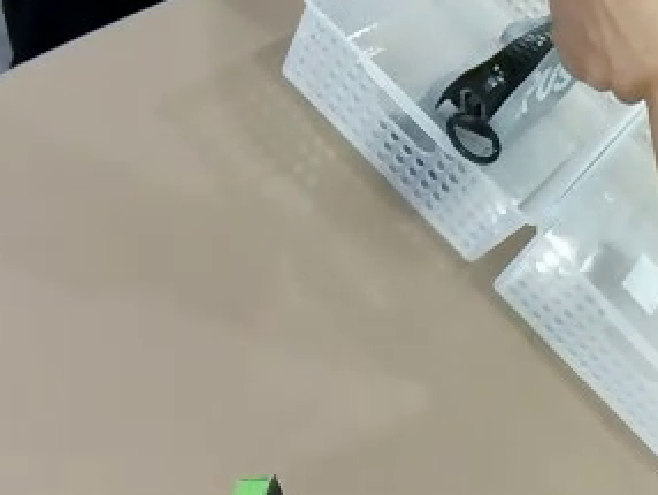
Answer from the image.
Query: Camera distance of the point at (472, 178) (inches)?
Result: 20.2in
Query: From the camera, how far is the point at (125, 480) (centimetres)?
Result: 40.5cm
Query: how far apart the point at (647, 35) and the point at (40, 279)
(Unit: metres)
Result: 0.369m
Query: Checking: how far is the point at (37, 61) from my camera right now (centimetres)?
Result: 51.0cm
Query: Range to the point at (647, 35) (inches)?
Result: 17.6in
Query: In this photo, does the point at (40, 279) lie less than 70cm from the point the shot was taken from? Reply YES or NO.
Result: YES
